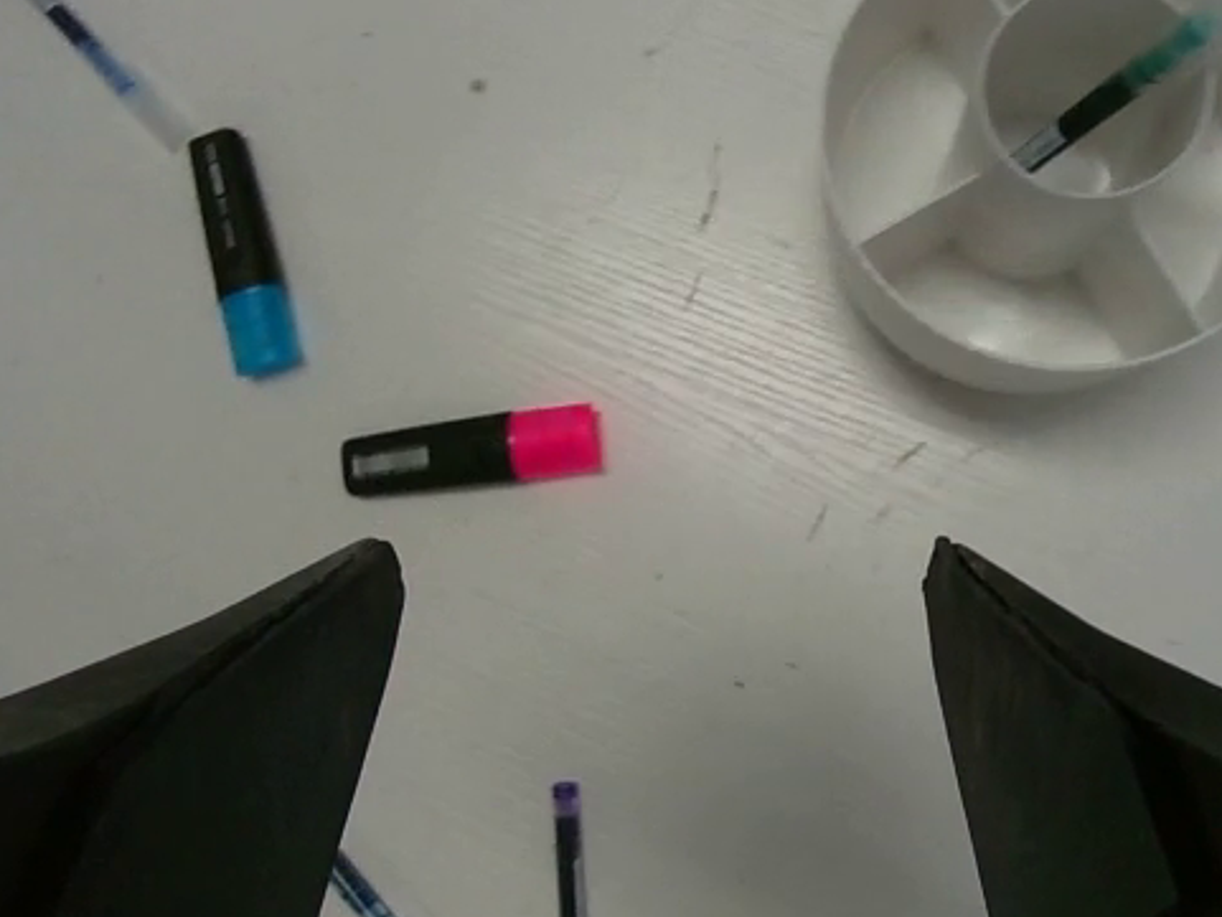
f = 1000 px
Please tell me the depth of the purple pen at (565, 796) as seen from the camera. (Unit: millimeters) Around 388 mm.
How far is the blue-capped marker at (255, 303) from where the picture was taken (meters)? Close to 0.405 m.
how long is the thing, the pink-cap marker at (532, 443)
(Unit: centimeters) I make the pink-cap marker at (532, 443) about 10.5 cm.
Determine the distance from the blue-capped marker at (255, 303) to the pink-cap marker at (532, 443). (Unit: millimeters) Just about 132 mm.
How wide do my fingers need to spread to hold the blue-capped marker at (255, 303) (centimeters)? About 2.6 cm across.
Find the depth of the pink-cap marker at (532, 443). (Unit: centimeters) Its depth is about 38.6 cm.
